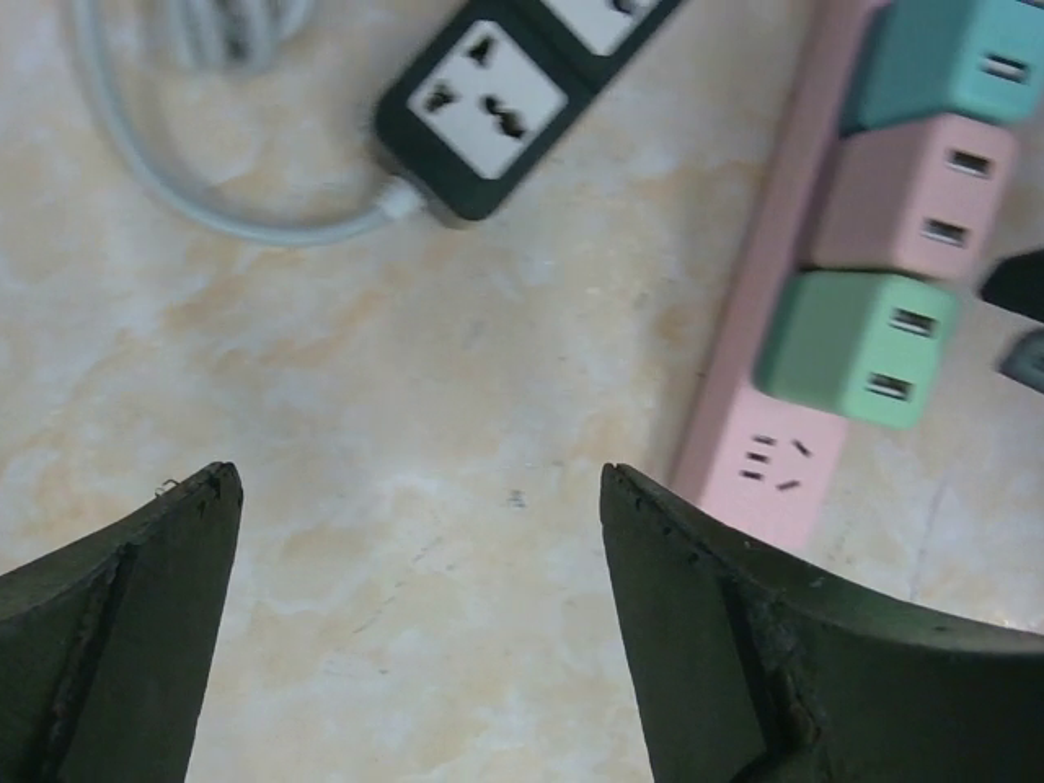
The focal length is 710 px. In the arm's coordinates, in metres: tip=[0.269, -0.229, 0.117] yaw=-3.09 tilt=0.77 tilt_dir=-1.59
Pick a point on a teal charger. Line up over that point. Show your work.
Teal charger: pixel (963, 56)
Going straight down, the gripper lands at: (401, 415)
Gap right in the picture ≈ 0.140 m
Gap up in the picture ≈ 0.101 m
Picture right, in the arm's axes = (cos(yaw), sin(yaw)) = (cos(-3.09), sin(-3.09)) = (-0.999, -0.052)
Picture up, in the arm's axes = (-sin(yaw), cos(yaw)) = (0.052, -0.999)
Move = gap right × picture right + gap up × picture up = 0.140 × (-0.999, -0.052) + 0.101 × (0.052, -0.999) = (-0.135, -0.108) m
New position = tip + move = (0.269, -0.229) + (-0.135, -0.108) = (0.134, -0.337) m
Length of the move = √((-0.135)² + (-0.108)²) = 0.173 m
Lined up to begin with (within 0.02 m)? 0.173 ≥ 0.02, so no
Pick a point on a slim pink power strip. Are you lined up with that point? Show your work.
Slim pink power strip: pixel (760, 449)
Going straight down, the gripper lands at: (401, 415)
Gap right in the picture ≈ 0.121 m
Gap up in the picture ≈ -0.009 m
Picture right, in the arm's axes = (cos(yaw), sin(yaw)) = (cos(-3.09), sin(-3.09)) = (-0.999, -0.052)
Picture up, in the arm's axes = (-sin(yaw), cos(yaw)) = (0.052, -0.999)
Move = gap right × picture right + gap up × picture up = 0.121 × (-0.999, -0.052) + (-0.009) × (0.052, -0.999) = (-0.121, 0.003) m
New position = tip + move = (0.269, -0.229) + (-0.121, 0.003) = (0.148, -0.226) m
Length of the move = √((-0.121)² + 0.003²) = 0.121 m
Lined up (within 0.02 m)? 0.121 ≥ 0.02, so no
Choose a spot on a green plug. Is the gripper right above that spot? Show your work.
Green plug: pixel (862, 330)
Going straight down, the gripper lands at: (401, 415)
Gap right in the picture ≈ 0.121 m
Gap up in the picture ≈ 0.032 m
Picture right, in the arm's axes = (cos(yaw), sin(yaw)) = (cos(-3.09), sin(-3.09)) = (-0.999, -0.052)
Picture up, in the arm's axes = (-sin(yaw), cos(yaw)) = (0.052, -0.999)
Move = gap right × picture right + gap up × picture up = 0.121 × (-0.999, -0.052) + 0.032 × (0.052, -0.999) = (-0.119, -0.038) m
New position = tip + move = (0.269, -0.229) + (-0.119, -0.038) = (0.150, -0.267) m
Length of the move = √((-0.119)² + (-0.038)²) = 0.125 m
Lined up (within 0.02 m)? 0.125 ≥ 0.02, so no
